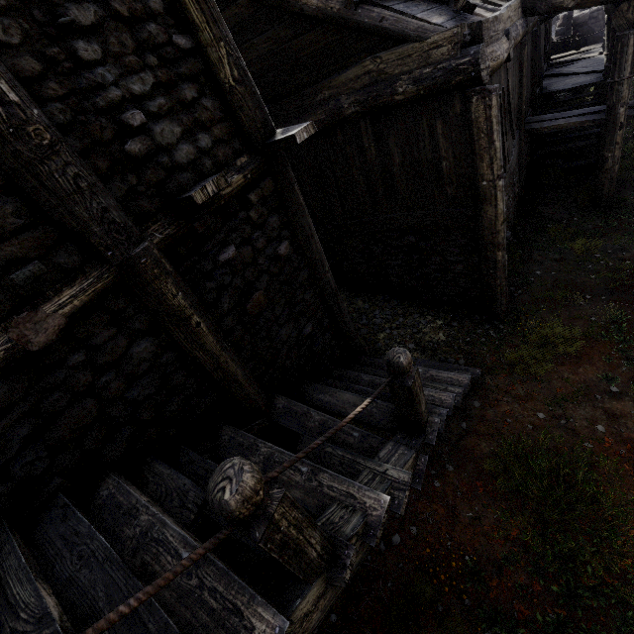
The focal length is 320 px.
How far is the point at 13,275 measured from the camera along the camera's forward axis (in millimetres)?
2381

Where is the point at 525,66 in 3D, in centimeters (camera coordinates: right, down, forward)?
(544, -653, 827)

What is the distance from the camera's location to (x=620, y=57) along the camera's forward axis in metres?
7.41

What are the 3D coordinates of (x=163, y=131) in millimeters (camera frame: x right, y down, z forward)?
(-1563, -1897, 3238)

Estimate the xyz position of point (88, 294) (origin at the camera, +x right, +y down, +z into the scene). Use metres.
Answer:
(-1.97, -0.19, 2.73)

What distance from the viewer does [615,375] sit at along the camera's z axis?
18.8 ft

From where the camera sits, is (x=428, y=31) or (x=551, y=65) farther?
(x=551, y=65)

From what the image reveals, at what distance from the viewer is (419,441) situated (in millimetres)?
3766

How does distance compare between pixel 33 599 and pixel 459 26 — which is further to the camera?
pixel 459 26

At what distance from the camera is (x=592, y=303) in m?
7.02

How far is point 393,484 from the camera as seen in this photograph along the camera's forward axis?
3.03 meters

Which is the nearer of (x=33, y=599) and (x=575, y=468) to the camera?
(x=33, y=599)

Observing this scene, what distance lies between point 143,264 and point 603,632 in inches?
253

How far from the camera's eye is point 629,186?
31.5 ft

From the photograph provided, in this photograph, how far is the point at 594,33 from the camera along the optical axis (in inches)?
582

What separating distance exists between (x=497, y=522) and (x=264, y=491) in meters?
4.69

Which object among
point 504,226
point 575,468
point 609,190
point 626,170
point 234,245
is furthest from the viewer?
point 626,170

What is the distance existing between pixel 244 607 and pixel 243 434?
6.66 ft

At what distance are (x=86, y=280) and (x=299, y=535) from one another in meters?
2.61

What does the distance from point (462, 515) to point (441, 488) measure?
448mm

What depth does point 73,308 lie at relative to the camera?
2.65m

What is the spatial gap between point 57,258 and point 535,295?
348 inches

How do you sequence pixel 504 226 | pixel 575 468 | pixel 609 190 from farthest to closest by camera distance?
pixel 609 190 > pixel 504 226 > pixel 575 468
